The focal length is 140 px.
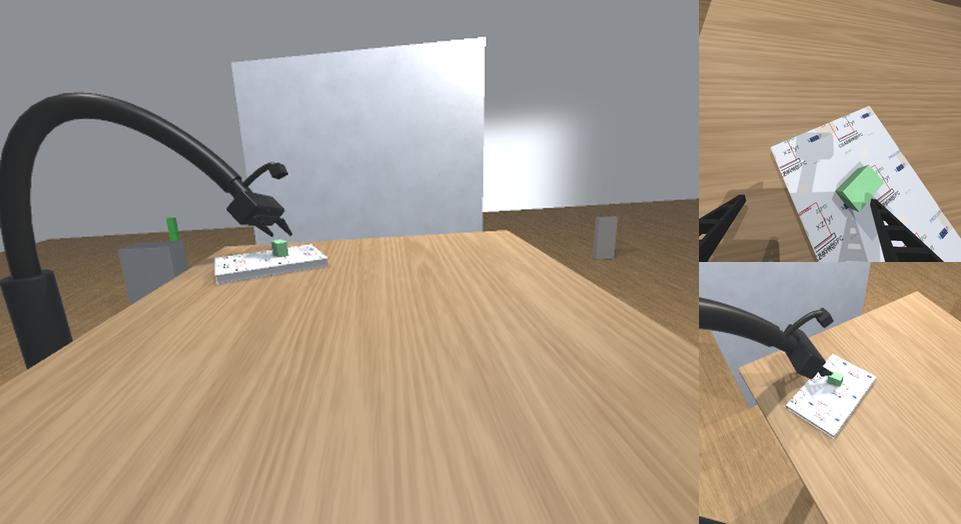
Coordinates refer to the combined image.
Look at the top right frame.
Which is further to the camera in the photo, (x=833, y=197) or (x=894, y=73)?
(x=894, y=73)

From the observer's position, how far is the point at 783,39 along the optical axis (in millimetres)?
240

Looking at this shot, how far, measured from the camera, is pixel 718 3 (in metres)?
0.242

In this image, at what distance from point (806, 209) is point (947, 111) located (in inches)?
11.68

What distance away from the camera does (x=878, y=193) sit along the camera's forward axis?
0.155 m

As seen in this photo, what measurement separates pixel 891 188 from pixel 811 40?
277 mm

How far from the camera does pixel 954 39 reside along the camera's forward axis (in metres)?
0.372

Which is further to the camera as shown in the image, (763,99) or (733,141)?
(763,99)

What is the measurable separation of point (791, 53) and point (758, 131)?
0.482 ft

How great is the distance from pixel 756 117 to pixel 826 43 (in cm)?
19.3

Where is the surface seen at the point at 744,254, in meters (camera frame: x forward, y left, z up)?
(0.126, 0.079, -0.114)

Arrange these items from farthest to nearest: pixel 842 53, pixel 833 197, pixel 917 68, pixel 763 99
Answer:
pixel 917 68 > pixel 842 53 > pixel 763 99 > pixel 833 197

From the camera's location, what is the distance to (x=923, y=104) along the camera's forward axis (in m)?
0.251

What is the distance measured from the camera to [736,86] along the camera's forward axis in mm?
188

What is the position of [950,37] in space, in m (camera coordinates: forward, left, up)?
(0.372, -0.328, 0.255)

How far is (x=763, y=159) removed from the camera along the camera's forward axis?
0.160 m

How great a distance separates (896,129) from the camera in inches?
8.54
